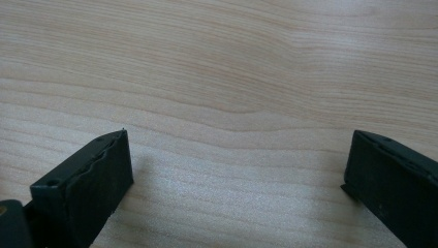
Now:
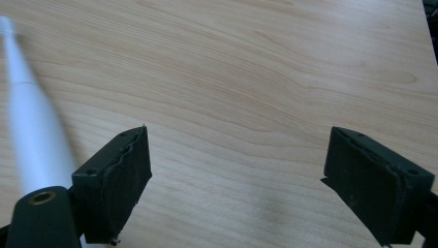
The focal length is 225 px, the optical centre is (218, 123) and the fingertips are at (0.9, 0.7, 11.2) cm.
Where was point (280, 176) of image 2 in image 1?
[272, 173]
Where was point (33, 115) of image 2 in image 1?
out of view
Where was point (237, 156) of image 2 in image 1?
[209, 151]
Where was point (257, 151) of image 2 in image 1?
[238, 141]
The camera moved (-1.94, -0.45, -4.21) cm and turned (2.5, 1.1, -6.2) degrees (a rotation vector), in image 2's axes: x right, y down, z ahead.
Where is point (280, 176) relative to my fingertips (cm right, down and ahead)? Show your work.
In image 1: (272, 173)
Lens distortion: small
With the camera's turn undone = (272, 173) rotated by (-2.5, -1.1, 6.2) degrees = (262, 189)
Disparity in x = 262 - 280 = -18 px
Pixels from centre = 262 - 218 = 44 px
Depth = (focal length * move right - pixels from centre * move ahead) / disparity = (225 * (-1.94) - 44 * (-4.21)) / (-18) = (-436.5 - (-185.24)) / (-18) = -251.26 / (-18) = 14.0 cm
Right of the camera = (x - centre x) * depth / focal length = (280 - 218) * 14.0 / 225 = 3.9 cm
Down from the camera = (y - centre y) * depth / focal length = (176 - 123) * 14.0 / 225 = 3.3 cm
From the fingertips = (right, down, depth) - fingertips = (3.9, 3.3, 14.0) - (0.9, 0.7, 11.2) = (3.0, 2.6, 2.8) cm
Between the fingers? no
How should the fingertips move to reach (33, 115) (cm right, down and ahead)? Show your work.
In image 1: out of view, so can't triangulate
Depth ~ 13.0 cm
Right of the camera = (x - centre x) * depth / focal length = (33 - 218) * 13.0 / 225 = -10.7 cm
Down from the camera = (y - centre y) * depth / focal length = (115 - 123) * 13.0 / 225 = -0.5 cm
From the fingertips = (right, down, depth) - fingertips = (-10.7, -0.5, 13.0) - (0.9, 0.7, 11.2) = (-11.6, -1.2, 1.8) cm
Between the fingers? no
